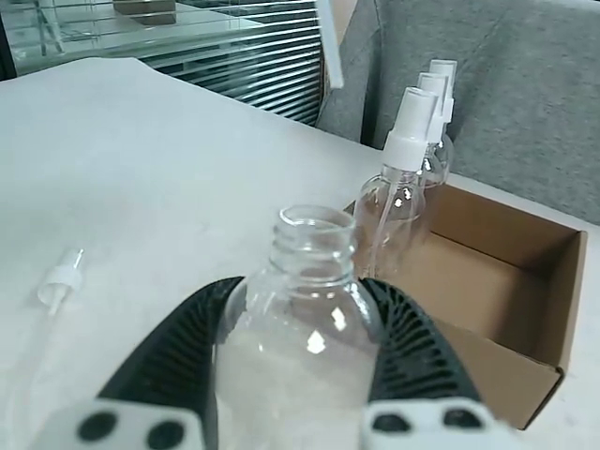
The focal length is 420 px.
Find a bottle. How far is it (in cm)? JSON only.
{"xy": [390, 205], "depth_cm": 24.3}
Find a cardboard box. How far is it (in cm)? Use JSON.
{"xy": [497, 269], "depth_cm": 33.1}
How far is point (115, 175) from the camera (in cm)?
39.5
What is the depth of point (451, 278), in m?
0.316
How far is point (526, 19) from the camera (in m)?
0.368
